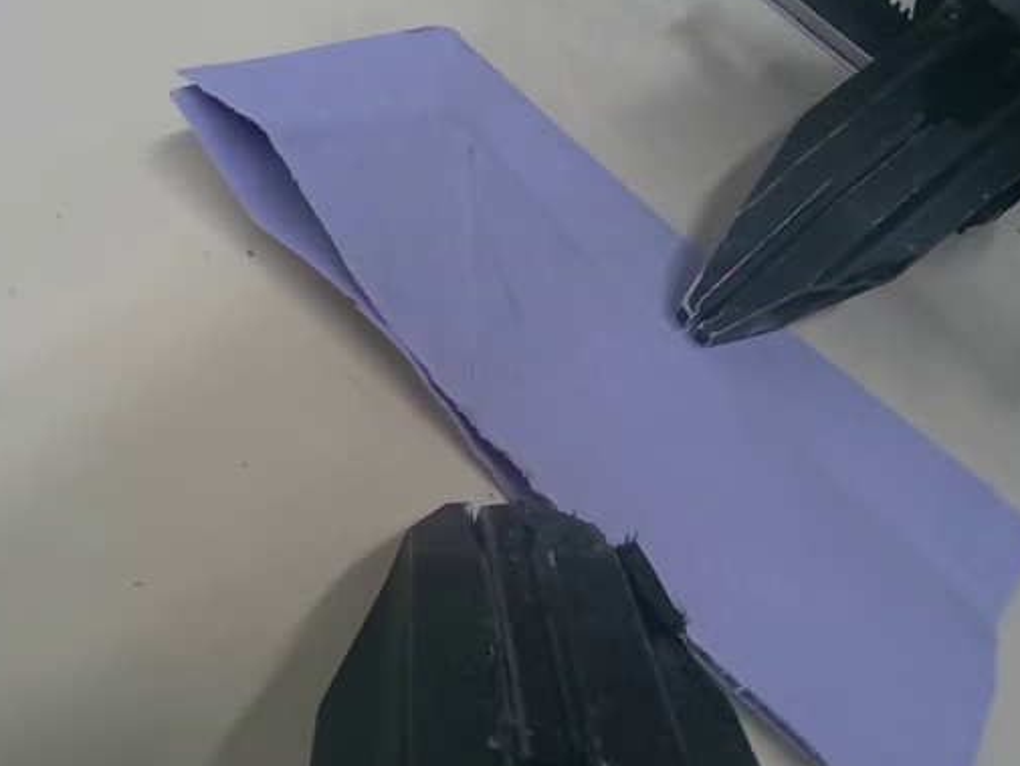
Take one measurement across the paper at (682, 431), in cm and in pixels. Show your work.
Actual size ≈ 14.3 cm
Opposite edges: (257, 61), (988, 698)
Apparent size = sqrt((988 - 257)^2 + (698 - 61)^2) = 970 px
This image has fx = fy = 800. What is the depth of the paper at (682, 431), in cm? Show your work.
Distance = focal length * actual size / apparent size = 800 * 14.3 / 970 = 11.8 cm
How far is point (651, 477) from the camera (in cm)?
11.5
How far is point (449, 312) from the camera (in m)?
0.12
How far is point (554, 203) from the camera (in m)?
0.14
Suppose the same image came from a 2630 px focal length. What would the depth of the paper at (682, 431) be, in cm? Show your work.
Distance = focal length * actual size / apparent size = 2630 * 14.3 / 970 = 38.8 cm
